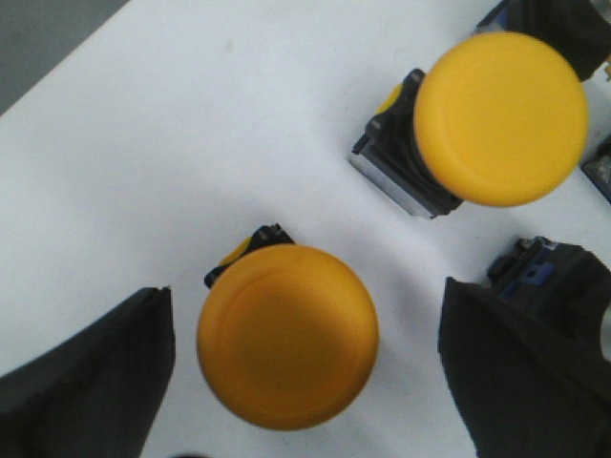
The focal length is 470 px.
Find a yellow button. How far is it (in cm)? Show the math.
Pixel: (287, 336)
Edges: (218, 399), (350, 268)
Apparent size = sqrt((350 - 218)^2 + (399 - 268)^2) = 186 px
Actual size ≈ 3.8 cm
Distance from the camera = focal length * actual size / apparent size = 470 * 3.8 / 186 = 9.6 cm
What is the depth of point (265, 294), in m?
0.097
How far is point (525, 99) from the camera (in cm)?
10.3
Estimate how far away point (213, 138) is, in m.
0.172
